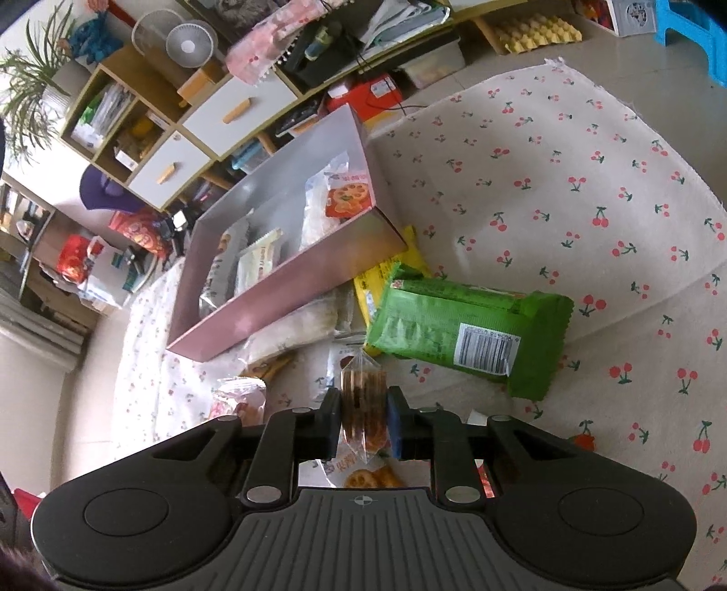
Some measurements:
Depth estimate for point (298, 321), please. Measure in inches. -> around 10.1 inches
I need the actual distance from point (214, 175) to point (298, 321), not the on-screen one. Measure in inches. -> around 45.9 inches
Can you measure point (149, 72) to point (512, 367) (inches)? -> around 53.2 inches
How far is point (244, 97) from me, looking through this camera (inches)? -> around 33.8 inches
